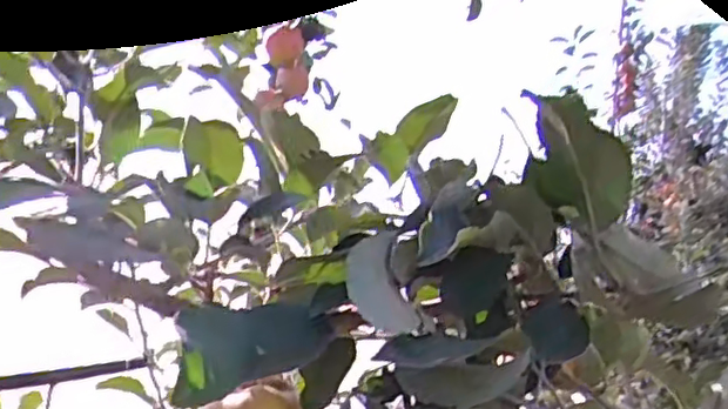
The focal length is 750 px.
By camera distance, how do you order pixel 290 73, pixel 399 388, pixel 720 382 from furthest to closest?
pixel 290 73 > pixel 720 382 > pixel 399 388

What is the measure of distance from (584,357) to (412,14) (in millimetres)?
1080

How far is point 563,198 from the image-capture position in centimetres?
36.5

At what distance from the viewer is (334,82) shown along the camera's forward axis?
144.3cm

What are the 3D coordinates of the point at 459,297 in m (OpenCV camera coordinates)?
(0.047, 0.046, 0.369)

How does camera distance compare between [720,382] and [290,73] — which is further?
[290,73]

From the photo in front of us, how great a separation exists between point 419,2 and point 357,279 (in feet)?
3.886

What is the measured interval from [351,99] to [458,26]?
0.829ft

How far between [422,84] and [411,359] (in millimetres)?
1236

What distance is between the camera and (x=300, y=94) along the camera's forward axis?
1.427 metres

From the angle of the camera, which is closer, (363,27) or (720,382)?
(720,382)

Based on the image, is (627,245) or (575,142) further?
(627,245)

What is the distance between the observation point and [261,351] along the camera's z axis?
0.337 metres

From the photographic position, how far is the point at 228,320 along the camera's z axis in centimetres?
34.1

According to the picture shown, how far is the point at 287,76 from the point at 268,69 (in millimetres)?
54

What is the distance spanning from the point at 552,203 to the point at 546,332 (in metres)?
0.064

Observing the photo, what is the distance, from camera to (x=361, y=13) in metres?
1.426

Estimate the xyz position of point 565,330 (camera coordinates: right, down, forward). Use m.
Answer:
(0.100, 0.063, 0.373)

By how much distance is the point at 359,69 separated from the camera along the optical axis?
1450mm

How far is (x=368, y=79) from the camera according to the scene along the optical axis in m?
1.461

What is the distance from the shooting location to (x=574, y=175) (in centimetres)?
35.2

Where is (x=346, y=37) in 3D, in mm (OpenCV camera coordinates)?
(-32, -318, 1429)

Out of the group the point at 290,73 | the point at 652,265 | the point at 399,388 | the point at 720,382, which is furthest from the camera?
the point at 290,73
